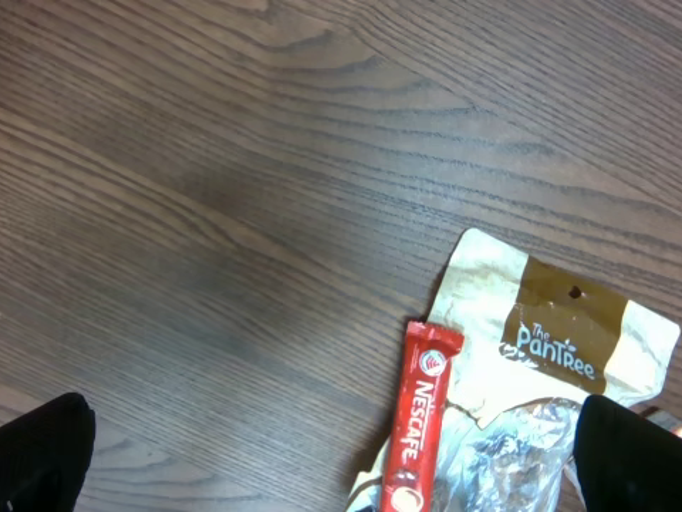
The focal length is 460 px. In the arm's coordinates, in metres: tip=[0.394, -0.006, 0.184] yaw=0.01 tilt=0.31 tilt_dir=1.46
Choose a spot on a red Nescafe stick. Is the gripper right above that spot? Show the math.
Red Nescafe stick: at (434, 343)
Going straight down, the gripper lands at: (316, 266)
Error right in the image ≈ 0.070 m
Error up in the image ≈ -0.044 m
Image right, in the arm's axes = (cos(yaw), sin(yaw)) = (cos(0.01), sin(0.01)) = (1.000, 0.010)
Image up, in the arm's axes = (-sin(yaw), cos(yaw)) = (-0.010, 1.000)
Move = error right · image right + error up · image up = 0.070 · (1.000, 0.010) + (-0.044) · (-0.010, 1.000) = (0.070, -0.043) m
New position = tip + move = (0.394, -0.006) + (0.070, -0.043) = (0.464, -0.049) m
Length of the move = √(0.070² + (-0.043)²) = 0.082 m
Lined up (within 0.02 m)? 0.082 ≥ 0.02, so no
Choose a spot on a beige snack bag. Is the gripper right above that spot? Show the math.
Beige snack bag: at (566, 342)
Going straight down, the gripper lands at: (316, 266)
Error right in the image ≈ 0.150 m
Error up in the image ≈ -0.042 m
Image right, in the arm's axes = (cos(yaw), sin(yaw)) = (cos(0.01), sin(0.01)) = (1.000, 0.010)
Image up, in the arm's axes = (-sin(yaw), cos(yaw)) = (-0.010, 1.000)
Move = error right · image right + error up · image up = 0.150 · (1.000, 0.010) + (-0.042) · (-0.010, 1.000) = (0.150, -0.041) m
New position = tip + move = (0.394, -0.006) + (0.150, -0.041) = (0.544, -0.047) m
Length of the move = √(0.150² + (-0.041)²) = 0.156 m
Lined up (within 0.02 m)? 0.156 ≥ 0.02, so no
